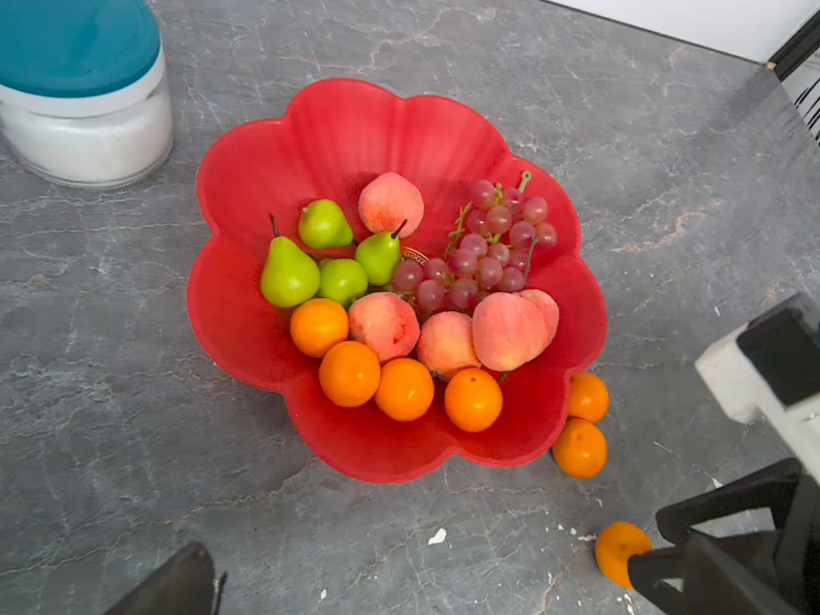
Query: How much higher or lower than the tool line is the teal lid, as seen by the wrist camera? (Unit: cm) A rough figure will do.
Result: 9 cm up
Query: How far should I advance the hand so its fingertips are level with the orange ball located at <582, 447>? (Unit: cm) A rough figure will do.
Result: 16 cm
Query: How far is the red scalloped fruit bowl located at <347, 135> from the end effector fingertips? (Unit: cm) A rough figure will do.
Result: 29 cm
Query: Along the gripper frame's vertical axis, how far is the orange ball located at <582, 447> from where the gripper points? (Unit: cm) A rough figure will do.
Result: 13 cm down
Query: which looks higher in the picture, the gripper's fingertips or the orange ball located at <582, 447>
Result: the orange ball located at <582, 447>
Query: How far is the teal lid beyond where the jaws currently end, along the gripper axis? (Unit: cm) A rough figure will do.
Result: 20 cm
